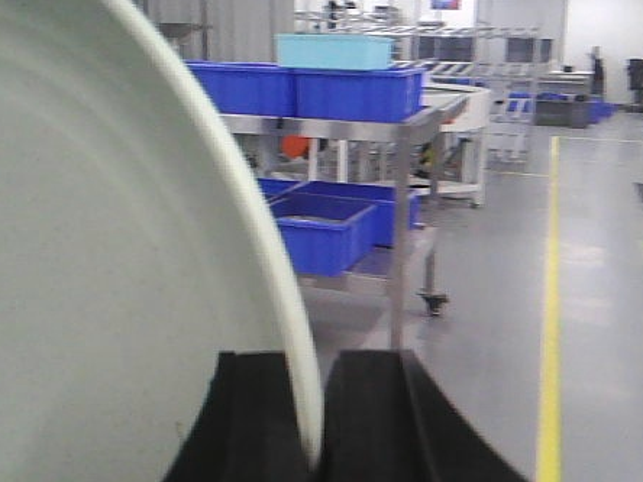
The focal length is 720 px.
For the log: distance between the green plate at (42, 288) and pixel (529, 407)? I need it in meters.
Looks like 2.220 meters.

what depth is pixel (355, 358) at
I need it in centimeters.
Looks like 10.9 centimeters.

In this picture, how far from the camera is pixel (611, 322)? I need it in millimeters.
Its depth is about 2871 millimeters.

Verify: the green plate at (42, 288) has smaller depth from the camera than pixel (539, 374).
yes

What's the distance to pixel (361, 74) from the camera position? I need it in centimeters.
I'd estimate 195.4 centimeters.

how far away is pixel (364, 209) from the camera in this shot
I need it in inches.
I'd estimate 88.4 inches.

